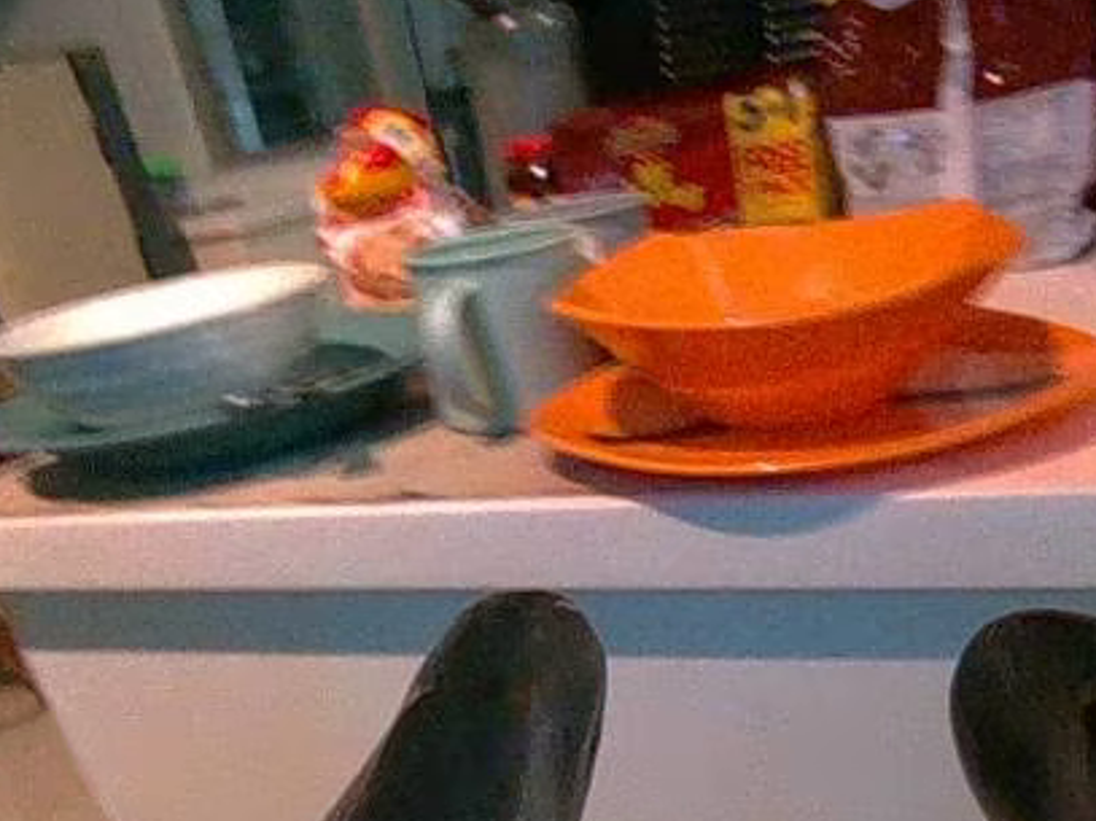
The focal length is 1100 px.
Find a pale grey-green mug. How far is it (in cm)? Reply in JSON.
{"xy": [491, 327], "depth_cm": 45.4}
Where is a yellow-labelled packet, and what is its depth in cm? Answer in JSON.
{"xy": [771, 154], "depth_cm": 65.0}
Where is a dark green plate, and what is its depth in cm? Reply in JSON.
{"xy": [195, 421], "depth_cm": 45.9}
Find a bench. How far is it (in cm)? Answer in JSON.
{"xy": [653, 542], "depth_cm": 37.8}
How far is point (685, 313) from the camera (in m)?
0.479
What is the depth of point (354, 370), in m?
0.554
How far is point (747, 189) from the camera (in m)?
0.662
